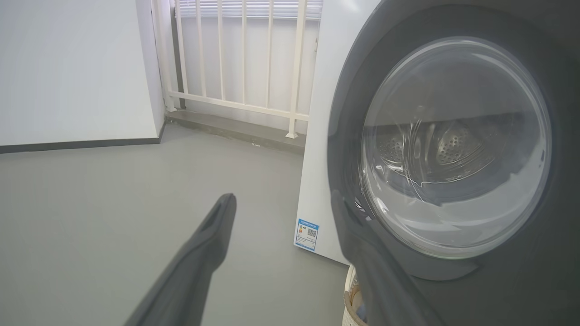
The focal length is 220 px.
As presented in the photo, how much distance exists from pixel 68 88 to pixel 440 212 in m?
1.795

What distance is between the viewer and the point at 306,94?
146.2 centimetres

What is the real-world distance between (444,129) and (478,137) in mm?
65

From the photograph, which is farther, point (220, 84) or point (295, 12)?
point (220, 84)

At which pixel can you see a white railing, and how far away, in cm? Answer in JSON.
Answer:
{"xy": [244, 68], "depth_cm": 149.3}

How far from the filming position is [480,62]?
0.380 m

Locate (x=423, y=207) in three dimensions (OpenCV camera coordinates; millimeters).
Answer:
(325, 79, 540)

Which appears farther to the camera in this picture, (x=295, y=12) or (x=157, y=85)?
(x=157, y=85)

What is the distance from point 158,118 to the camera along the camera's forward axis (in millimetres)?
1551

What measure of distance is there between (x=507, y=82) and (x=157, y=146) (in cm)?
165.2

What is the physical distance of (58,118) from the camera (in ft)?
3.975

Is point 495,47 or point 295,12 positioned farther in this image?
point 295,12

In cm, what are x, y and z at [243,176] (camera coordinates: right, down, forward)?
(-24.4, 0.9, 117.5)

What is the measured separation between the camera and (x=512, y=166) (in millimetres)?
438

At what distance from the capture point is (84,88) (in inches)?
46.90

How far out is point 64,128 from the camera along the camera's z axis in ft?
4.078

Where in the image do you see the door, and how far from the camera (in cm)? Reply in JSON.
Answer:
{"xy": [349, 136], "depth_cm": 50.5}

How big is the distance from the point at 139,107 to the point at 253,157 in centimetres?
74.9

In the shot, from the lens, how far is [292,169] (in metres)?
1.288
